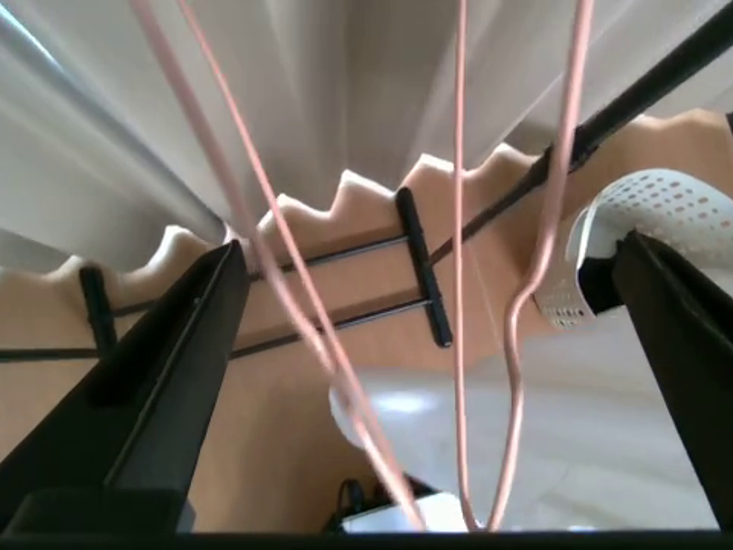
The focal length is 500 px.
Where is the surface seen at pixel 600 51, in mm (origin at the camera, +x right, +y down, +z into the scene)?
(401, -383, 822)

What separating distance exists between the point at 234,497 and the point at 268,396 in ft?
0.774

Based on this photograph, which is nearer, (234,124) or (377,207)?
(234,124)

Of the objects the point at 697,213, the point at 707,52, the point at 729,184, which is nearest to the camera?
the point at 707,52

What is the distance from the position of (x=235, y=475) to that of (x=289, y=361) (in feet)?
0.934

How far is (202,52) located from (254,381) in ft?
2.639

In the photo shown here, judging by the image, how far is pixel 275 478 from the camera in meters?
1.162

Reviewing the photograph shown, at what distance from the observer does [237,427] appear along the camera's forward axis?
3.857 ft

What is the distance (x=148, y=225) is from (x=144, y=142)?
1.579 feet

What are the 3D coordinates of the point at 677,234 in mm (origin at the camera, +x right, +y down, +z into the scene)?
(743, -97, 1139)

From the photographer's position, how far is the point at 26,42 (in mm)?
453

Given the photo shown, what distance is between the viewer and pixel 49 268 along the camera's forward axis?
1.152 meters

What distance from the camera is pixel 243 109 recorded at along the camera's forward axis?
28.12 inches

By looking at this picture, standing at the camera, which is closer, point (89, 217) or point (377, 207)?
point (89, 217)

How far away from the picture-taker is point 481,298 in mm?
1248

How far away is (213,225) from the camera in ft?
3.554

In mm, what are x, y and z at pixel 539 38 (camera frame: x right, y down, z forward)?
(255, -347, 712)

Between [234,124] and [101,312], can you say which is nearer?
[234,124]

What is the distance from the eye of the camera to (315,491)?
1162 mm

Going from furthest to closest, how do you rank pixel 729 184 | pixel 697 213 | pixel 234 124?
pixel 729 184 > pixel 697 213 > pixel 234 124

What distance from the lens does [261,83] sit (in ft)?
2.049

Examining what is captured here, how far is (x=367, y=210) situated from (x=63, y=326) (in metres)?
0.762

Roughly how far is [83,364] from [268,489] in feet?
1.689
